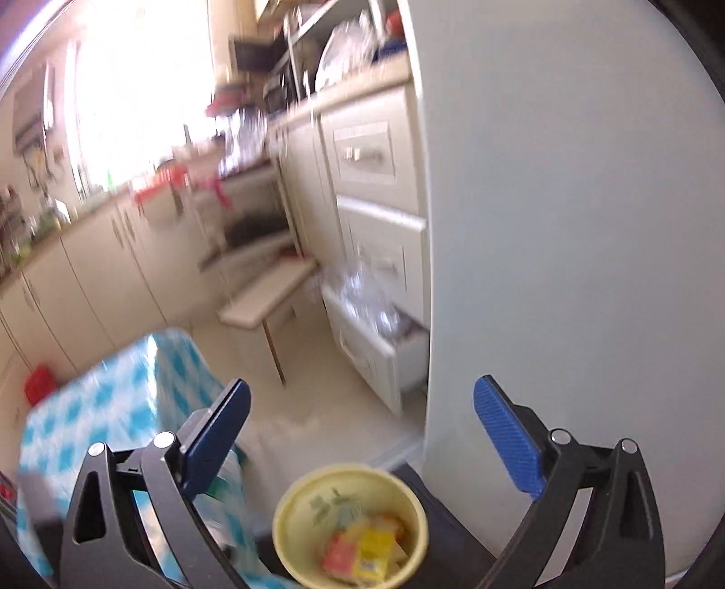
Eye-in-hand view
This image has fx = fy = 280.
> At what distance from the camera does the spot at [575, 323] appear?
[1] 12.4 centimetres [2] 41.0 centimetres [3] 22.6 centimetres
1
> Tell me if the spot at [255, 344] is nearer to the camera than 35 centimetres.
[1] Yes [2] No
2
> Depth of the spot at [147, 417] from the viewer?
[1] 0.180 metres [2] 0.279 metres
2
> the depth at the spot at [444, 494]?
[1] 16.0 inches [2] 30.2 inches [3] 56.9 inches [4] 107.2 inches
1
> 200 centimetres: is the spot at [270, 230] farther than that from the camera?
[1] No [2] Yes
1
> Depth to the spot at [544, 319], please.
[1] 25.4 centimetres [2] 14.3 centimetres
2
